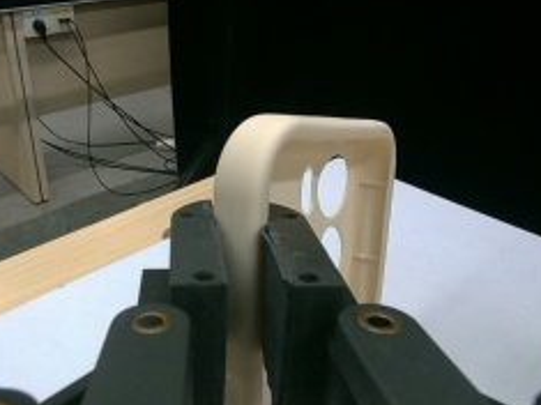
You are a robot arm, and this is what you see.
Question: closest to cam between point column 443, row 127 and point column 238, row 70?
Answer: point column 443, row 127

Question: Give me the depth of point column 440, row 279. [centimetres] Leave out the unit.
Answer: 46.4

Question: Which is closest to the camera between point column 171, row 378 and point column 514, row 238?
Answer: point column 171, row 378

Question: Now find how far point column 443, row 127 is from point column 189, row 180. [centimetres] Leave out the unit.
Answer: 80.1

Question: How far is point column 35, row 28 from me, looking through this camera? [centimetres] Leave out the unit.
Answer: 148.0

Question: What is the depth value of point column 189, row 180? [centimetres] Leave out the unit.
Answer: 163.1

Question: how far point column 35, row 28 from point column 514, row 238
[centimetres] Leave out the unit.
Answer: 148.1

